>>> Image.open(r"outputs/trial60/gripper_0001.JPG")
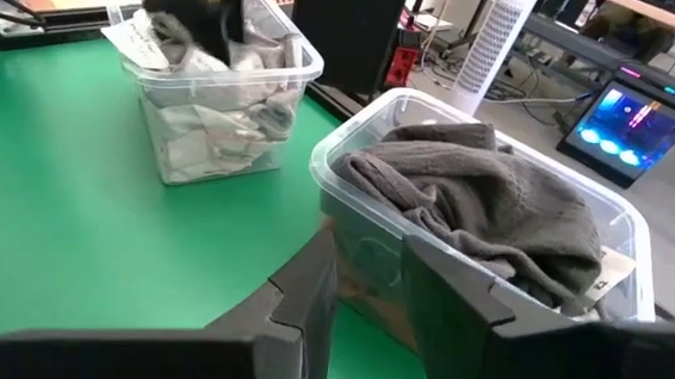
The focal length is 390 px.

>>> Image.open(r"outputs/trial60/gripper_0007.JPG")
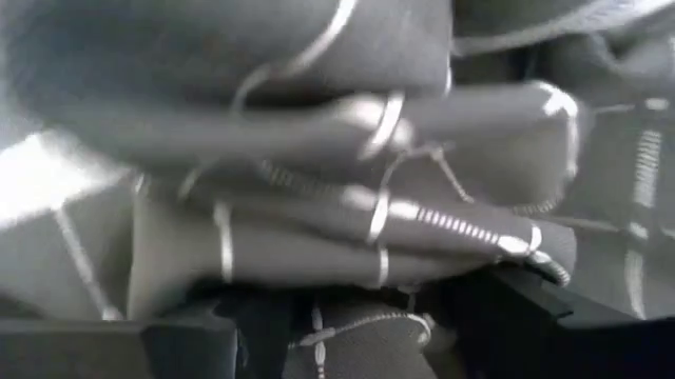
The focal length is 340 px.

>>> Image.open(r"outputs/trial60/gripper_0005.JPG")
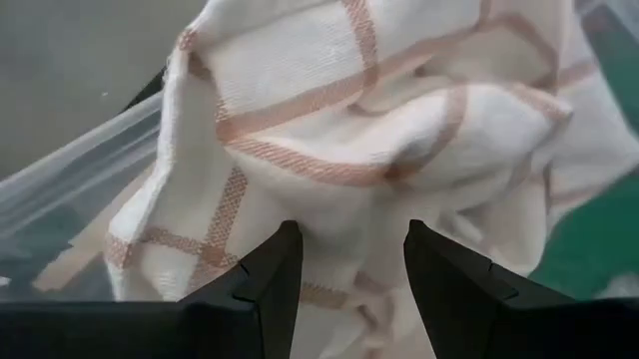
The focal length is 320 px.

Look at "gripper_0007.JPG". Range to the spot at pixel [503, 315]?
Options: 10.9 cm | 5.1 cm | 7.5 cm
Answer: 7.5 cm
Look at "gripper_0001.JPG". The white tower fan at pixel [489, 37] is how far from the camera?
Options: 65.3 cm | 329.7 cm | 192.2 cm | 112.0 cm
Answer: 192.2 cm
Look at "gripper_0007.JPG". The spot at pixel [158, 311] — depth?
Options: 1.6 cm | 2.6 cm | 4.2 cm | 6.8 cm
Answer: 6.8 cm
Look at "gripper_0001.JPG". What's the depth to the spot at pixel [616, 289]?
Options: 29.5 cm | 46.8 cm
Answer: 29.5 cm
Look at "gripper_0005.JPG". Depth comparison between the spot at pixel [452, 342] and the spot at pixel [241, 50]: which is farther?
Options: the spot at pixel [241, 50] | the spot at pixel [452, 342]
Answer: the spot at pixel [241, 50]
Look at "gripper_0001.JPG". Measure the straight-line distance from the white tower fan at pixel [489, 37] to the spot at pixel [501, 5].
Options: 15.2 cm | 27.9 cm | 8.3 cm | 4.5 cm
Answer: 15.2 cm
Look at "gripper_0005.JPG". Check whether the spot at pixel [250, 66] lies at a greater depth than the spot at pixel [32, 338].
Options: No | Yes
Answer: Yes
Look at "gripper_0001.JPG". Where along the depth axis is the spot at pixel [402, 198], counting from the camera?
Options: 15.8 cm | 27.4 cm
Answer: 27.4 cm
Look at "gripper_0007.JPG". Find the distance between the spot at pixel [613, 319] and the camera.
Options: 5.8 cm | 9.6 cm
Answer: 5.8 cm
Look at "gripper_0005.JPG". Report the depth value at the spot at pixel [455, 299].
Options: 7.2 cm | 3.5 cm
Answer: 7.2 cm
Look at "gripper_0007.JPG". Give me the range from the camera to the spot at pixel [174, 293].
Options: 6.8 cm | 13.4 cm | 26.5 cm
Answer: 6.8 cm
